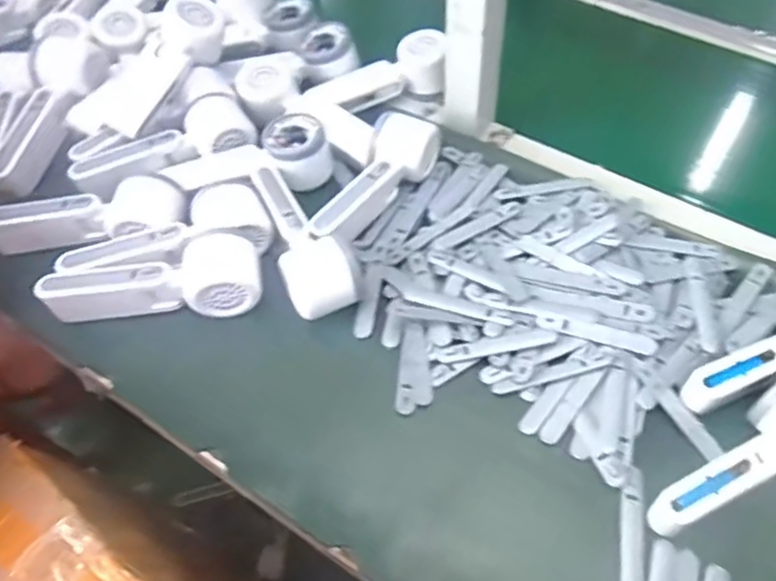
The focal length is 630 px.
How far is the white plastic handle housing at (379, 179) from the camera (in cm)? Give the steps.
Edges: (422, 119), (340, 239)
Physical size ~ 13.5 cm
Size in pixels = sqrt((422 - 340)**2 + (239 - 119)**2) = 145 px
Depth = focal length * physical size / size in pixels = 630 * 13.5 / 145 = 58.7 cm
